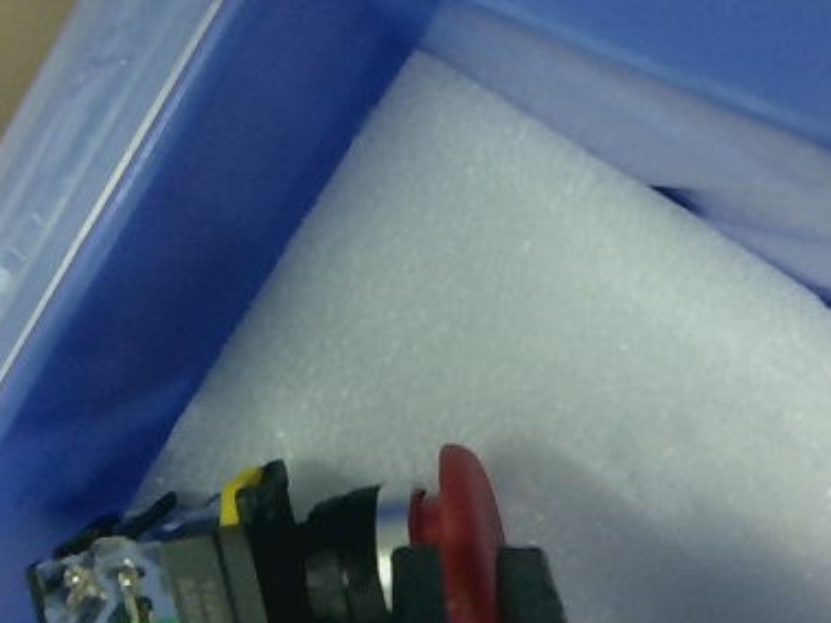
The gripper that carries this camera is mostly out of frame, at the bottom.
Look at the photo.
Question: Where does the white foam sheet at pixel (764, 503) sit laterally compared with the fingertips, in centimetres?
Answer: right: 5.8 centimetres

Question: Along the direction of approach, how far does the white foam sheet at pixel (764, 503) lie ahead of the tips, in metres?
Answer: approx. 0.032 metres

